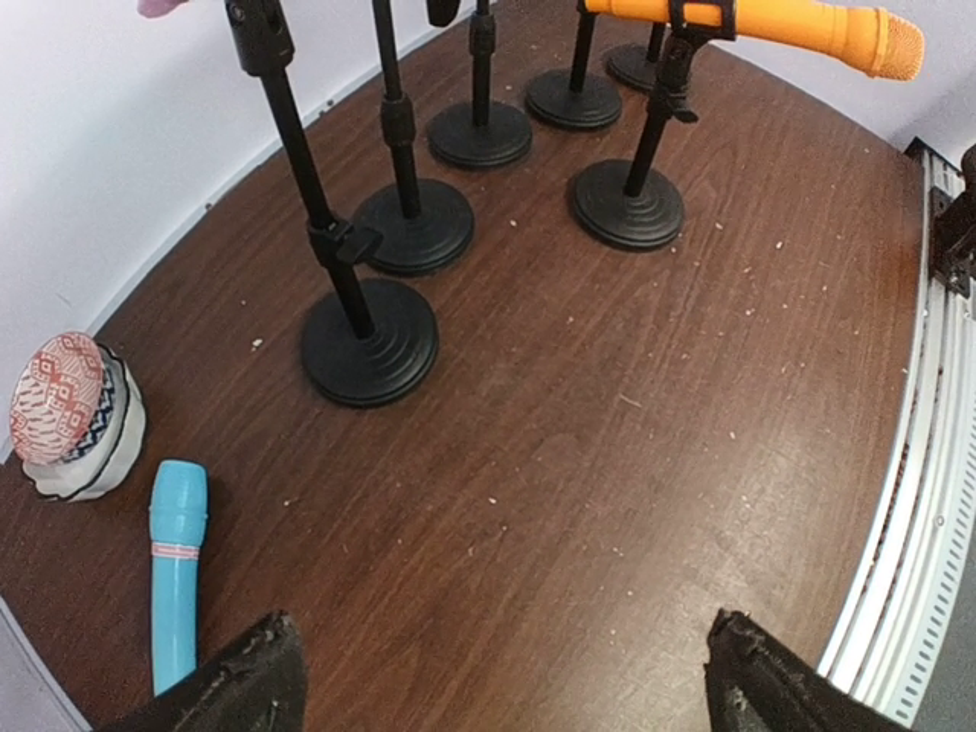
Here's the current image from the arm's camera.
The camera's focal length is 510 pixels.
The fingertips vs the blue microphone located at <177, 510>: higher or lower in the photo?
Lower.
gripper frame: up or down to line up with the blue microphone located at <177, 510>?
Down.
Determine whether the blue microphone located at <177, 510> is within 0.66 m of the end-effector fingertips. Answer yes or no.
Yes.
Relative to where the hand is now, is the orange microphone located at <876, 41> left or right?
Right.
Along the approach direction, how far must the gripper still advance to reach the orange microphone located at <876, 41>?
About 214 mm.
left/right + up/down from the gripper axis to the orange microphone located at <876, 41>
Right 225 mm, then up 190 mm.
